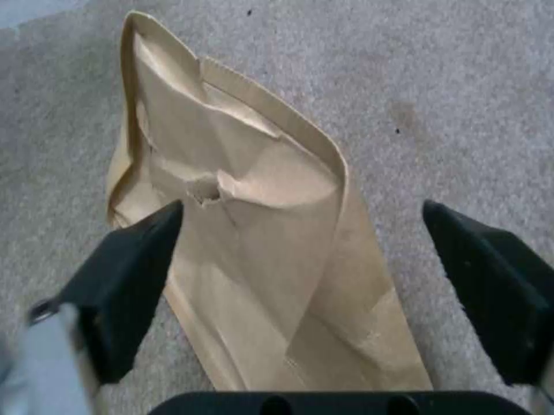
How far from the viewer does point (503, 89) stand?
0.20m

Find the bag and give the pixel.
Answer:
[254,242]

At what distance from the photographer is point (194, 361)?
0.15 meters

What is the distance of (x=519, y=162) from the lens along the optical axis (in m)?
0.17

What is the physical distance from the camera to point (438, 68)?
0.682ft

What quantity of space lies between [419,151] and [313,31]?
4.71 inches

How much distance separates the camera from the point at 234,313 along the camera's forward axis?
15.0 centimetres

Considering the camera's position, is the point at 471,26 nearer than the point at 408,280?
No

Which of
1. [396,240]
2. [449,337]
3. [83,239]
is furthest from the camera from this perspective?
[83,239]

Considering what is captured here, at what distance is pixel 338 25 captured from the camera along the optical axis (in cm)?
23.9

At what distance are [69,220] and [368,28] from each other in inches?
10.13

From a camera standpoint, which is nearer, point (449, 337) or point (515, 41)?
point (449, 337)

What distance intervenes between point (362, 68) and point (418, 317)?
143mm

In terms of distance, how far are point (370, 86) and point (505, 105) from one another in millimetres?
90

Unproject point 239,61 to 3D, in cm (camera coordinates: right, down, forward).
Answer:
(-3.3, -9.3, 23.6)

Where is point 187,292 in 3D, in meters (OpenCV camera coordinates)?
(-0.053, 0.037, 0.162)

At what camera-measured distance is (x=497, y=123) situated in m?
0.18

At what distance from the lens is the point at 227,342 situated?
14.7cm
